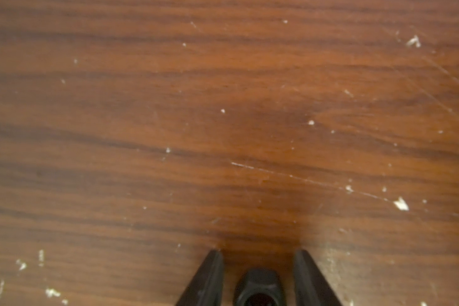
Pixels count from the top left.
- Is the black nut seen at column 259, row 288 positioned less than 0.035 m from the arm's fingertips?
- Yes
